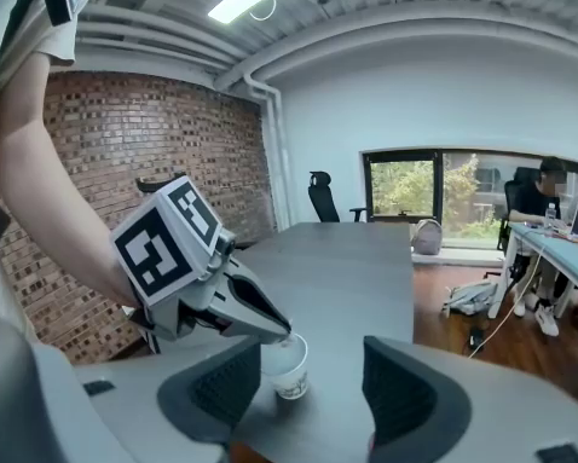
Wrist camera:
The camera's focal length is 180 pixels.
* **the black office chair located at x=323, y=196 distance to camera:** 175 centimetres
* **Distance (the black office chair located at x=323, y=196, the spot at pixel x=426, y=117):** 145 centimetres
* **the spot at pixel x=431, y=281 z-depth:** 144 centimetres
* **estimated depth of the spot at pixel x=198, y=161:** 177 centimetres
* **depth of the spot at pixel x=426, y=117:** 148 centimetres
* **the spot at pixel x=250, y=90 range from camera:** 191 centimetres
